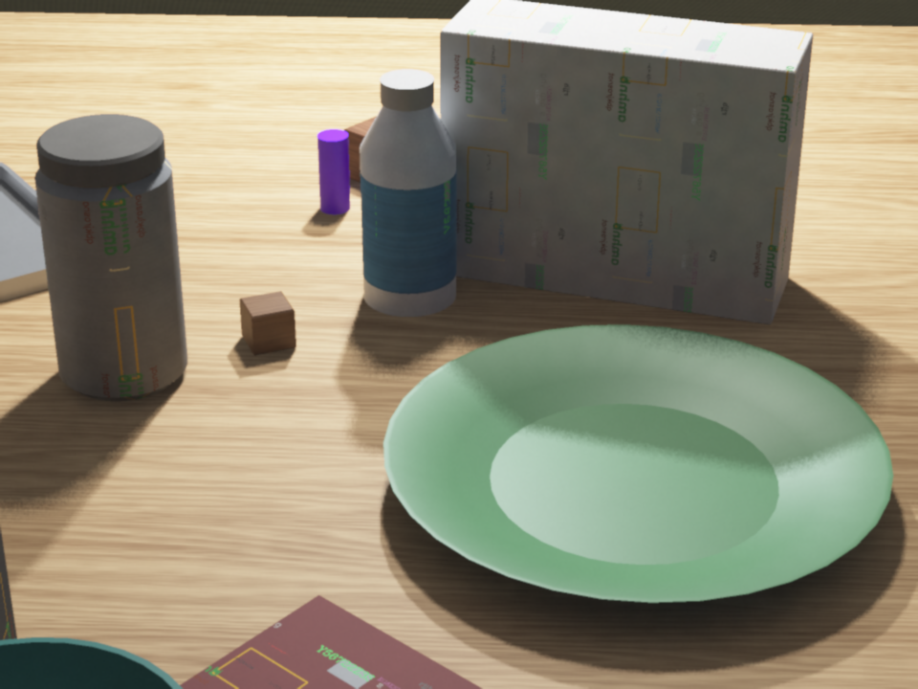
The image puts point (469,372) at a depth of 962 mm.
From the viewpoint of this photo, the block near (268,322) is 1008 mm away.
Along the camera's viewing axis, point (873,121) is 1310 mm out.
